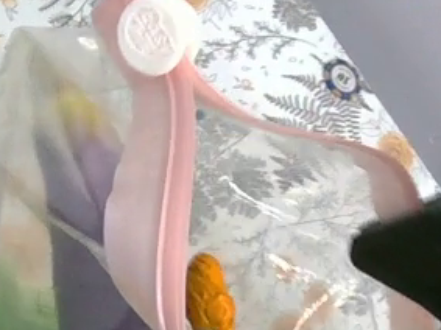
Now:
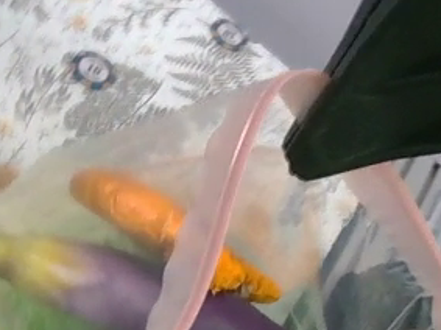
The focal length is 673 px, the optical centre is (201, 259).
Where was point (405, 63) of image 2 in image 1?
moved
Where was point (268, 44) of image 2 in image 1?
[382, 98]
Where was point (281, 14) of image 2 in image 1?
[406, 64]
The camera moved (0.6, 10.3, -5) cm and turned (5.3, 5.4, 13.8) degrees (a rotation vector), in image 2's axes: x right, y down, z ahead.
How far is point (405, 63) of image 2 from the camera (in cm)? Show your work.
Same point in image 1: it moved, so can't triangulate
Depth ≈ 18.7 cm
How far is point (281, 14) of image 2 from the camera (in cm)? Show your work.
Same point in image 1: (406, 64)
Lens distortion: small
Without the rotation = (406, 64) rotated by (-5.3, -5.4, -13.8) degrees = (293, 99)
Parallax in y = 99 - 14 = 85 px
Pixels from centre = 99 - 259 = -160 px
Depth = (focal length × move down - pixels from centre × move ahead) / parallax = (673 × 10.3 - (-160) × (-5)) / 85 = (6931.9 - 800) / 85 = 6131.9 / 85 = 72.1 cm
